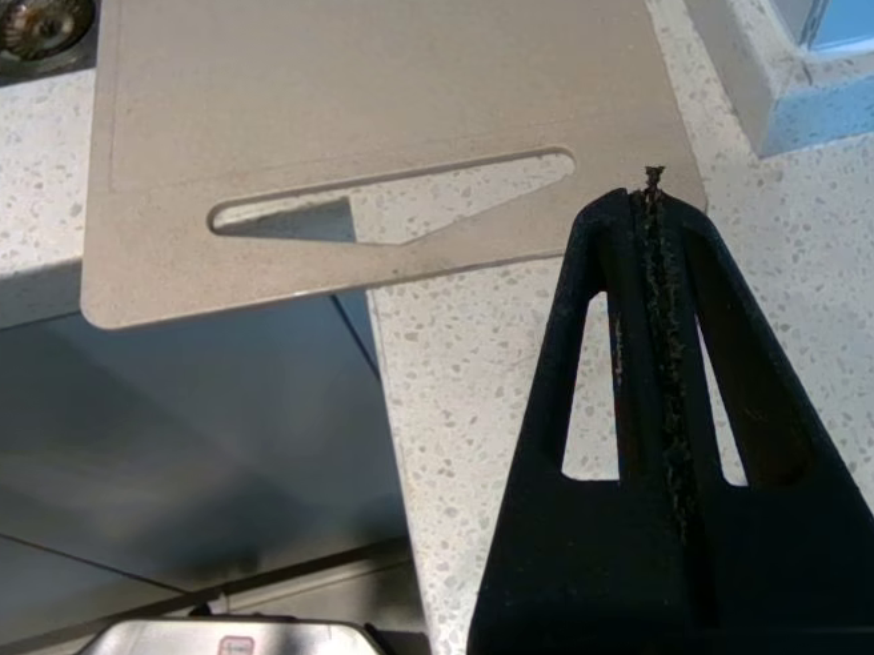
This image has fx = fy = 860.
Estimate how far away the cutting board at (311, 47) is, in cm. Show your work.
True span ≈ 25.5 cm
Opposite edges: (100, 47), (658, 47)
Apparent span = 658 − 100 = 558 px
Distance from the camera = focal length × true span ÷ apparent span = 860 × 25.5 ÷ 558 = 39.3 cm
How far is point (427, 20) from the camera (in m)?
0.396
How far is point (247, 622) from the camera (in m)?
0.890
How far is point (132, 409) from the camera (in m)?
0.477
